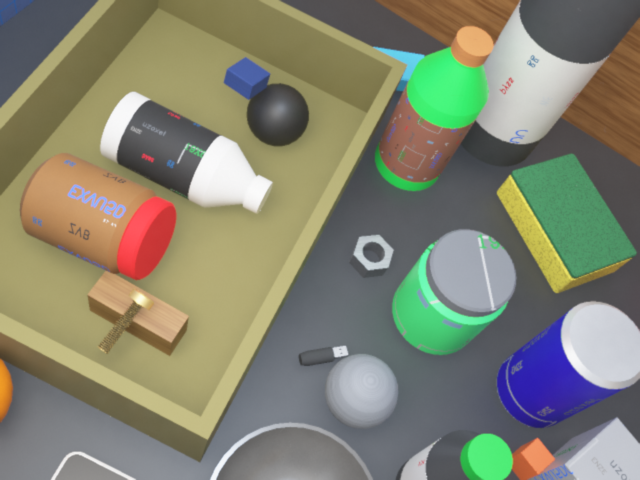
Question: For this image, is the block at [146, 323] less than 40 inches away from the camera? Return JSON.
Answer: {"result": true}

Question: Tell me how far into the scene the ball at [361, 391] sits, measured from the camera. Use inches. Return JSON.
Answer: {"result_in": 21.8}

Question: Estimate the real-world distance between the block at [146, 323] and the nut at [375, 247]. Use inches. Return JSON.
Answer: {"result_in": 8.4}

